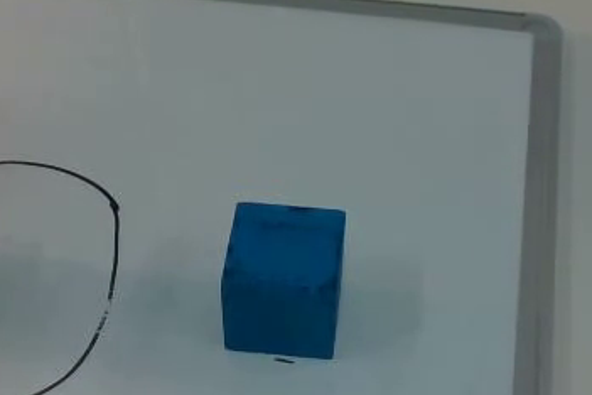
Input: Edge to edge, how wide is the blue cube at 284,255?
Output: 1.9 in
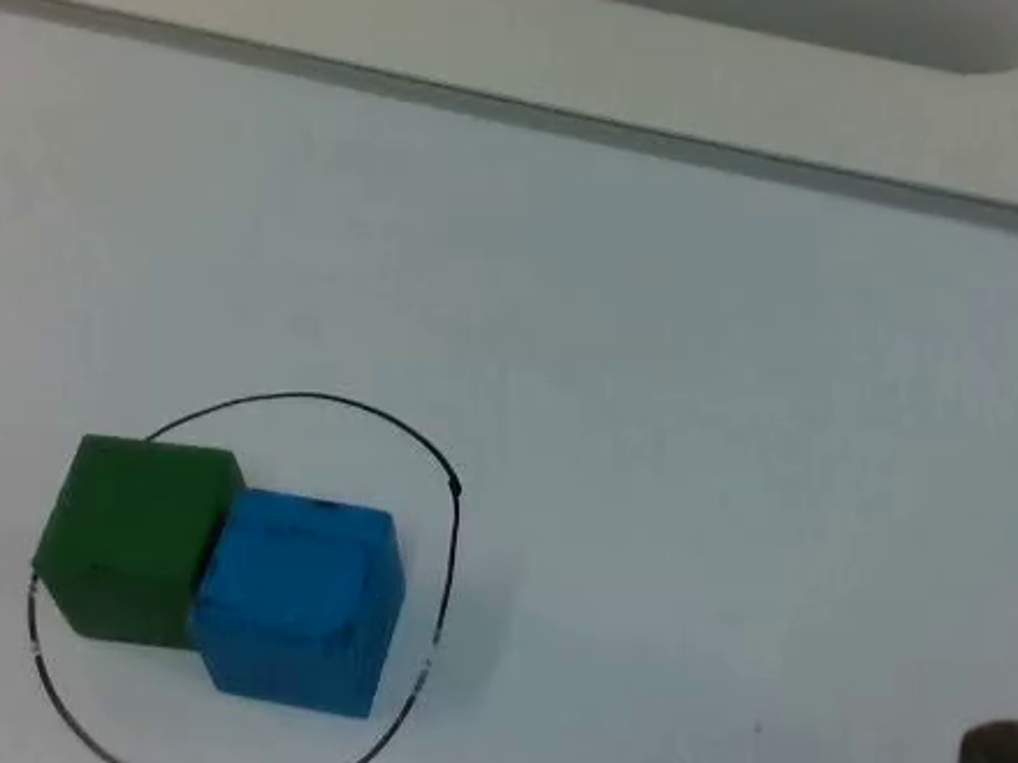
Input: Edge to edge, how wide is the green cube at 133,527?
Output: 2.0 in
